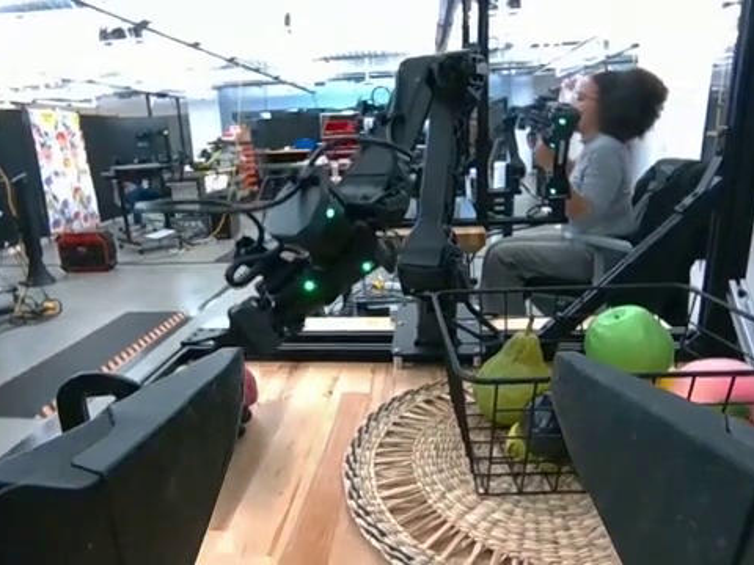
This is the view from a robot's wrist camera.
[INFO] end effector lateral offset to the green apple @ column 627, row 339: 24 cm to the right
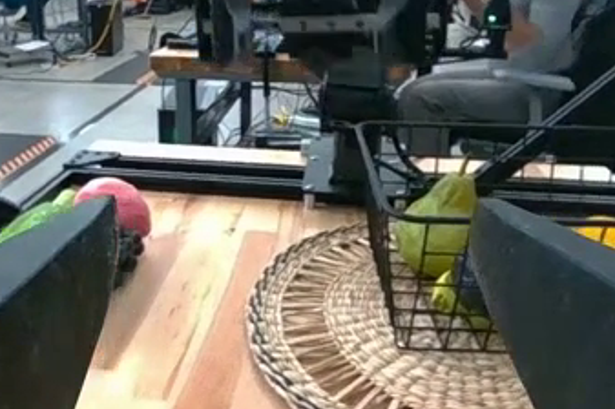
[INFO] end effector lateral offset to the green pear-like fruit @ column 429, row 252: 13 cm to the right
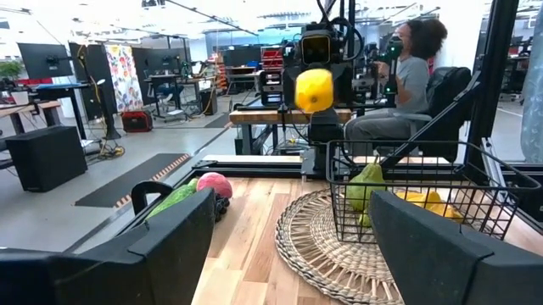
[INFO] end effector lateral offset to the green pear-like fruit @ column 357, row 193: 14 cm to the right
